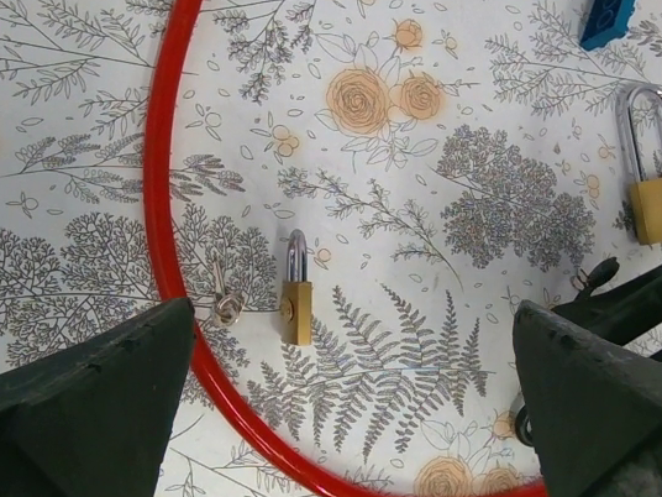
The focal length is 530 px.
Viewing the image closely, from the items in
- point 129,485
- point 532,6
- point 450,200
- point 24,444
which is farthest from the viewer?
point 532,6

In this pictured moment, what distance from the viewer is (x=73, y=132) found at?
266 millimetres

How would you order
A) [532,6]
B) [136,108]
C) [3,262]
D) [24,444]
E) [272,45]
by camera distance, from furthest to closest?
[532,6], [272,45], [136,108], [3,262], [24,444]

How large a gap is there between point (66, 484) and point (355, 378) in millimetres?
226

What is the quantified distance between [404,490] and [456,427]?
0.048m

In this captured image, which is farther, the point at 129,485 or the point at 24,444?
the point at 129,485

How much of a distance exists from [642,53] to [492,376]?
267 mm

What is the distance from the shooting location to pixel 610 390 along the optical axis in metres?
0.089

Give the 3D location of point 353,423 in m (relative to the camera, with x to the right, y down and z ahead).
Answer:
(0.013, 0.100, 0.303)

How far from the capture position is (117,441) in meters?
0.107

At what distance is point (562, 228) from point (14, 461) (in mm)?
345

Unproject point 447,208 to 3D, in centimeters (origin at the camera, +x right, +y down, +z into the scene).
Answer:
(7.3, -2.5, 32.6)

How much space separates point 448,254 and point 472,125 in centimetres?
8.4

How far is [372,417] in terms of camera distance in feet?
1.005

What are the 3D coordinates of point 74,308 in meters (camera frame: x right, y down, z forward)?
(-0.124, 0.029, 0.263)

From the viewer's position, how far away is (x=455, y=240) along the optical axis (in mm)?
327

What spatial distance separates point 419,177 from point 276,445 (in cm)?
17.3

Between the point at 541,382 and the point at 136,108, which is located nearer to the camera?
the point at 541,382

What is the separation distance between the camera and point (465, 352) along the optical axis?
0.326 metres

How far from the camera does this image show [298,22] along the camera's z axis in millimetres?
302

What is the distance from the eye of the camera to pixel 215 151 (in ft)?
0.937

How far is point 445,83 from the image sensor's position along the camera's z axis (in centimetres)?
32.9

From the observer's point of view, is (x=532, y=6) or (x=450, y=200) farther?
(x=532, y=6)
